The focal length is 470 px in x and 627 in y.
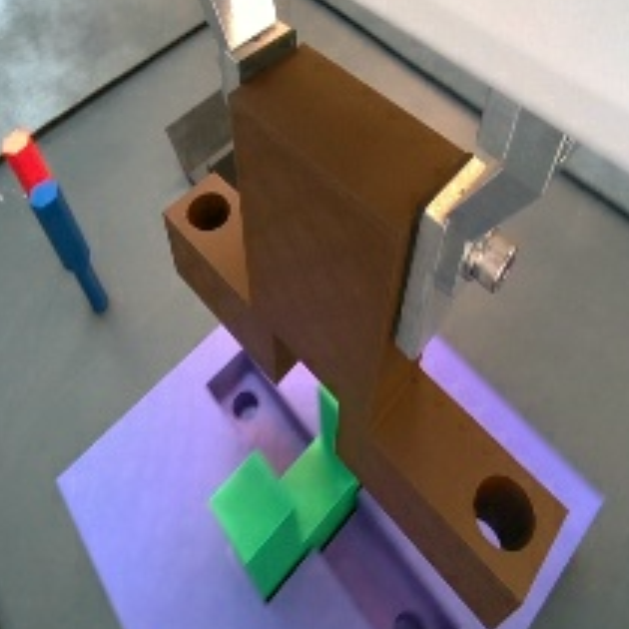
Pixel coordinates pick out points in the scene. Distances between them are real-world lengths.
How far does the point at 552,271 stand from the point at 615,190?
3.54 inches

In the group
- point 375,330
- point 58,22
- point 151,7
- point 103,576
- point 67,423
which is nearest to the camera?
point 375,330

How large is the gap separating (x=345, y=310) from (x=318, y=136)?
3.9 cm

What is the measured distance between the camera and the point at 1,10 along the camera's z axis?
19.90 inches

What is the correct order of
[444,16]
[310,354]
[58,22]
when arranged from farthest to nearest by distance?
[58,22]
[310,354]
[444,16]

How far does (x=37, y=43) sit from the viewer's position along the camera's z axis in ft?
1.713

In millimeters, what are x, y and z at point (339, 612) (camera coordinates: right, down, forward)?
(13, 118, 241)

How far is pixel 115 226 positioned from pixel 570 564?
436 mm

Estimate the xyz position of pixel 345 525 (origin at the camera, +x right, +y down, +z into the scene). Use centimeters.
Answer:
(1.9, 9.7, 28.2)

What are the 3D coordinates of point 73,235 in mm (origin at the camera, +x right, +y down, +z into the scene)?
(-185, -45, 356)

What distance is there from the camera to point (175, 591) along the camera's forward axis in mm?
250

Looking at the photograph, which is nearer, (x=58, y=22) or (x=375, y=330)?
(x=375, y=330)

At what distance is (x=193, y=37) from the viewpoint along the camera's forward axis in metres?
0.605

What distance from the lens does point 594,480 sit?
0.320m

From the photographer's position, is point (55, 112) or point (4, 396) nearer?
point (4, 396)

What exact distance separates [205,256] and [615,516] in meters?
0.293

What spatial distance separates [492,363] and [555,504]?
8.44 inches

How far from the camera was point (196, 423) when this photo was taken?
29.6cm

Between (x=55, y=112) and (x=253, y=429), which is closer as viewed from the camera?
(x=253, y=429)

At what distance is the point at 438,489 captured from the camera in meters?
0.161

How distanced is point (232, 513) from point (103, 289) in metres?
0.260

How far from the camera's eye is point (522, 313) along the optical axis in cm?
38.6

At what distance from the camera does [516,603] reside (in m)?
0.146
